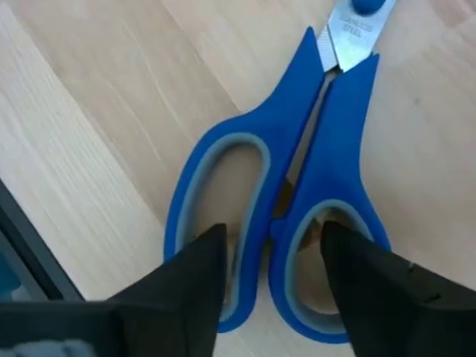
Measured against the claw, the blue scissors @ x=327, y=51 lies right.
